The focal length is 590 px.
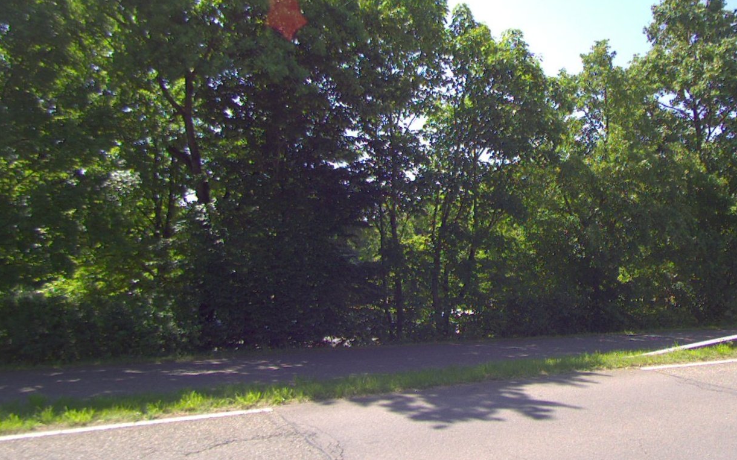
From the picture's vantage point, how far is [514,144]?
525 inches

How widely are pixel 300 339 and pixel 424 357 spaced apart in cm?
338

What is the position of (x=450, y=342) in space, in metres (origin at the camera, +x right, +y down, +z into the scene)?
(1.70, 2.23, 12.12)

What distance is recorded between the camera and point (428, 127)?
50.9 ft

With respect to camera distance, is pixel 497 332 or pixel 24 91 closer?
pixel 24 91

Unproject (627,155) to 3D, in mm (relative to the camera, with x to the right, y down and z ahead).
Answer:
(6961, -1944, 15551)

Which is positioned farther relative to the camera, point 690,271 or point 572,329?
point 690,271

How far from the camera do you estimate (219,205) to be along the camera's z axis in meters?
11.8

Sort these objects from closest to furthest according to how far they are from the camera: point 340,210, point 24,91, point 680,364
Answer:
point 680,364 < point 24,91 < point 340,210

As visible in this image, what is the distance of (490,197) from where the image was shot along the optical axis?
13.6 metres

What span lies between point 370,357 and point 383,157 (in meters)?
4.28

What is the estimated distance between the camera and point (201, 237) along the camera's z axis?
11.9 metres

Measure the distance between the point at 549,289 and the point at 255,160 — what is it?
8.36 m

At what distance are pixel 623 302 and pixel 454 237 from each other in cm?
742

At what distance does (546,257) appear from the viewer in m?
16.0

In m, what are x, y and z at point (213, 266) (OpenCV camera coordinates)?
(-3.07, 0.71, 12.15)

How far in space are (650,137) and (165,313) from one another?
1374 cm

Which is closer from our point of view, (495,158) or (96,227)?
(96,227)

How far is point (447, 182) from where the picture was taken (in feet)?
43.6

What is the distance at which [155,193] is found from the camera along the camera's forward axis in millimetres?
18727

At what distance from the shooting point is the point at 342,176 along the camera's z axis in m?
13.7

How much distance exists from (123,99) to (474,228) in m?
9.72

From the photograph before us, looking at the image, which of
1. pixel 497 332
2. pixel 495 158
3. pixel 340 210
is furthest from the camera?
pixel 495 158
